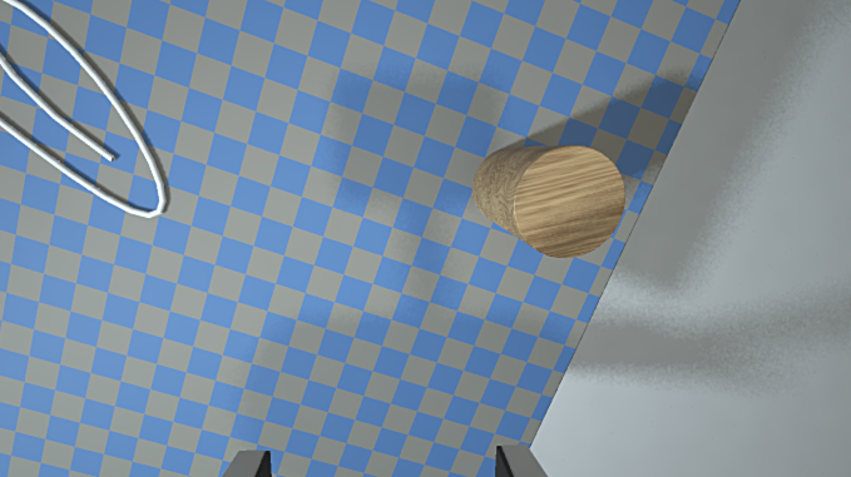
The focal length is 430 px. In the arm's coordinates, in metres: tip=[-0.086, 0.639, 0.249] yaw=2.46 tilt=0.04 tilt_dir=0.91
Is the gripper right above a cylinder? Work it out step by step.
Cylinder: at (552, 197)
Spot straight below the gripper: (383, 297)
Error right in the image ≈ 0.073 m
Error up in the image ≈ 0.076 m
Image right, in the arm's axes = (cos(yaw), sin(yaw)) = (cos(2.46), sin(2.46)) = (-0.777, 0.630)
Image up, in the arm's axes = (-sin(yaw), cos(yaw)) = (-0.630, -0.777)
Move = error right * image right + error up * image up = 0.073 * (-0.777, 0.630) + 0.076 * (-0.630, -0.777) = (-0.105, -0.013) m
Goal = tip + move = (-0.086, 0.639) + (-0.105, -0.013) = (-0.191, 0.626) m
Length of the move = sqrt((-0.105)^2 + (-0.013)^2) = 0.106 m
Lined up (within 0.02 m)? 0.106 >= 0.02, so no
